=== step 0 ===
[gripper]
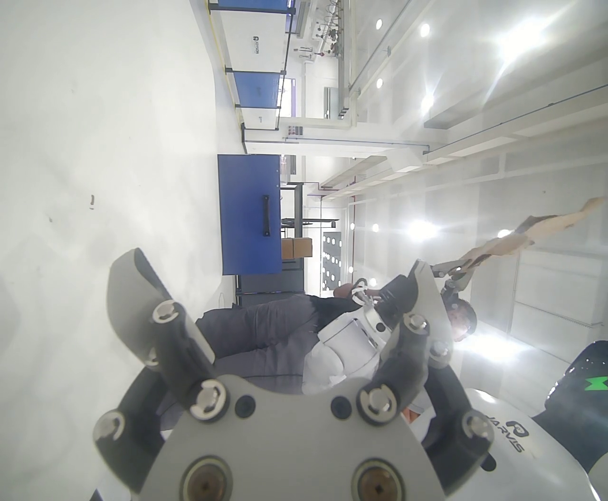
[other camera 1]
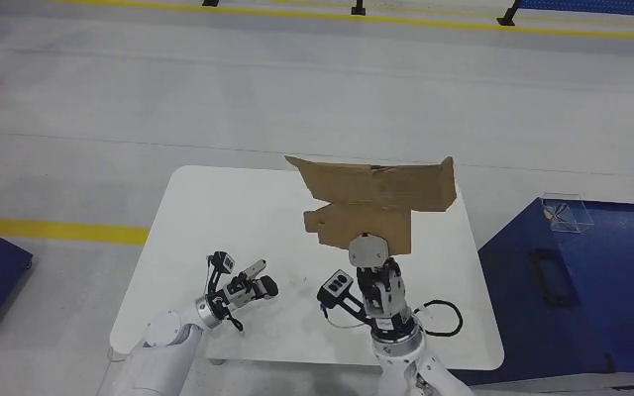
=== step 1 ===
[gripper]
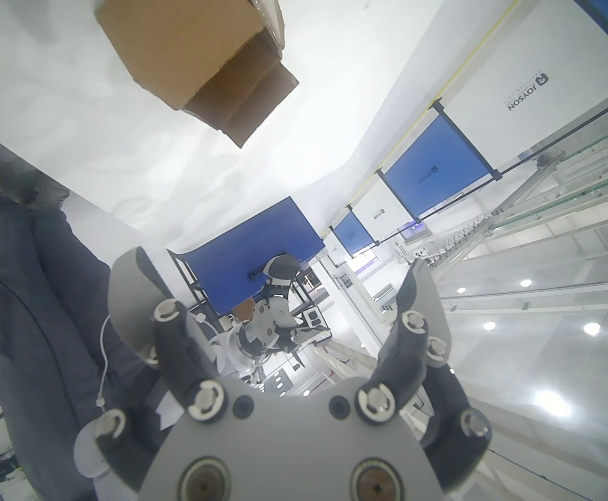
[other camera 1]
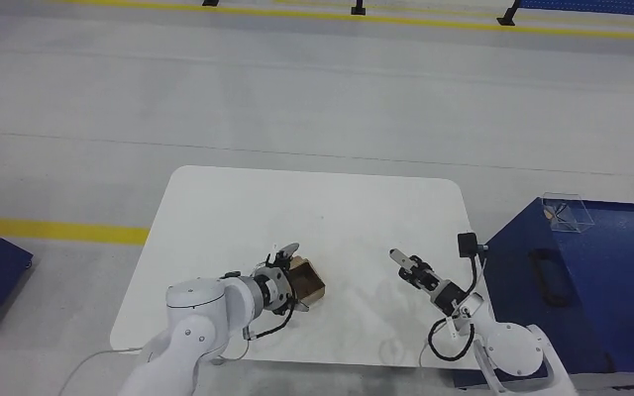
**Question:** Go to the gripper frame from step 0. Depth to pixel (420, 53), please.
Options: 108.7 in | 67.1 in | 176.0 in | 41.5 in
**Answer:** 176.0 in

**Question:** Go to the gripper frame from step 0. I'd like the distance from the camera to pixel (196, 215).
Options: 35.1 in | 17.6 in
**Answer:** 17.6 in

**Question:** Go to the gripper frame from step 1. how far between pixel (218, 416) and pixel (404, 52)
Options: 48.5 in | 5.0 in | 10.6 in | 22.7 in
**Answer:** 22.7 in

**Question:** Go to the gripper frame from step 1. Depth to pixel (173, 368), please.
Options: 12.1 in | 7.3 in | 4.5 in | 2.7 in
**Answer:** 2.7 in

